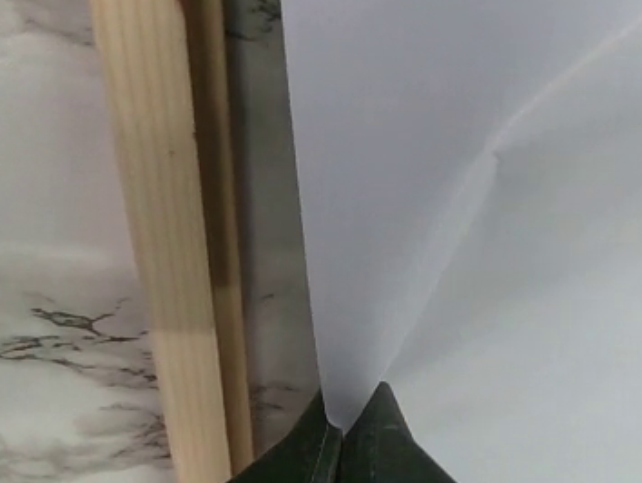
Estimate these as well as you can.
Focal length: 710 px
Question: Tell me the distance between the camera and the point at (425, 300). Give it in mm. Number only.
Answer: 192

Question: Tell me the distance between the camera and the point at (405, 178). Give it in mm. Number only.
Answer: 168

Question: Tell me the distance between the camera and the point at (102, 149). Give it in mm. Number only.
Answer: 154

Question: Tell me the distance between the camera and the point at (394, 4). Give it in mm. Number only.
Answer: 143

Question: Tell me the distance between the camera and the point at (544, 262). Give it in mm. Number only.
Answer: 187

Question: Tell me the distance between the camera and the point at (147, 469). Give it in mm. Number only.
Answer: 215

Question: Find the distance between the point at (55, 246) and the camera. Give it in mm. Number only.
Answer: 166

